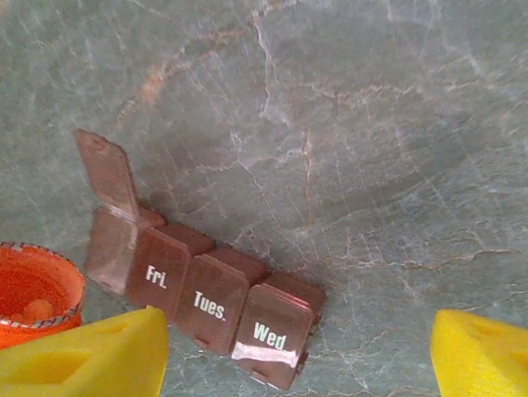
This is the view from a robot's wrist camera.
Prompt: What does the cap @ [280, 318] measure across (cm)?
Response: 2.8 cm

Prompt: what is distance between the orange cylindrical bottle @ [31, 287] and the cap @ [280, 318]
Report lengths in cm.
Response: 9.0 cm

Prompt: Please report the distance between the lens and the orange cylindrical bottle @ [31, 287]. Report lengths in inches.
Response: 5.3 in

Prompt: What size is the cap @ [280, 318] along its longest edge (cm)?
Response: 4.3 cm

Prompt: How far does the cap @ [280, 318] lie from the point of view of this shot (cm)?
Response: 15.0 cm

